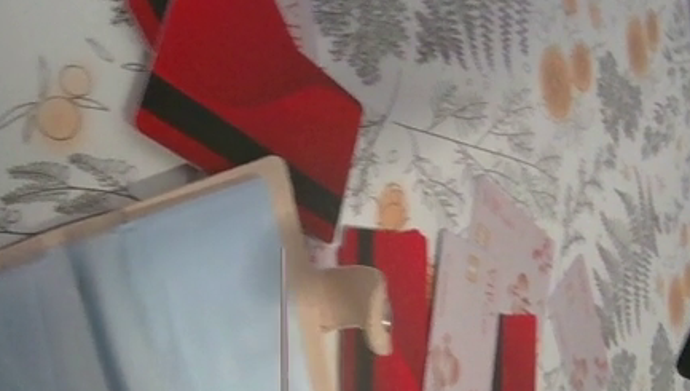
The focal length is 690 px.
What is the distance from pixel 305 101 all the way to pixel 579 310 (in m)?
0.25

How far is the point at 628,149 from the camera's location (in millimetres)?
486

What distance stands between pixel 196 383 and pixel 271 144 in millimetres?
77

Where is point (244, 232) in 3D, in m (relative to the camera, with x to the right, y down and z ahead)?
(-0.029, 0.011, 0.196)

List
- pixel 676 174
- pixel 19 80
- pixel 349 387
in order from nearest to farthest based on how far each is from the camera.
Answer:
pixel 19 80 → pixel 349 387 → pixel 676 174

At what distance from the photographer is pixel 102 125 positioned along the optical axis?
0.17m

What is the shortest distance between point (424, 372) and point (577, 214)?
0.18 m

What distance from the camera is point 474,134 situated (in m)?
0.32

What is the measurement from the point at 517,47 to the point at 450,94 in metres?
0.07

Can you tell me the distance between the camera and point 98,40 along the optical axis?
0.17 m

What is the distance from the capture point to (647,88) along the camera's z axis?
0.52 metres

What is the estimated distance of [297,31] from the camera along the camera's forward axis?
0.23 m

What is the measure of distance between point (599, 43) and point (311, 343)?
319 mm

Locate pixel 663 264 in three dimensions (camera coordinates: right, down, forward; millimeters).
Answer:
(233, 52, 531)

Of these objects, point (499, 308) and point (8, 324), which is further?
point (499, 308)

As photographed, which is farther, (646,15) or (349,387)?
(646,15)

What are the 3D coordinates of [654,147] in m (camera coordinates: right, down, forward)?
(0.222, -0.033, 0.527)

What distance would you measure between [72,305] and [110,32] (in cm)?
7.2

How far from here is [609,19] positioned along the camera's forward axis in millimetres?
469

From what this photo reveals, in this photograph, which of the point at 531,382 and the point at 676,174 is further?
the point at 676,174

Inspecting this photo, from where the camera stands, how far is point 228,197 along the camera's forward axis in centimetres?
19.1

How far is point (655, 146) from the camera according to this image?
1.743 ft

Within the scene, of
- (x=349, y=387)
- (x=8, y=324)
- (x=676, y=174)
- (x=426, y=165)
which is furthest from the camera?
(x=676, y=174)
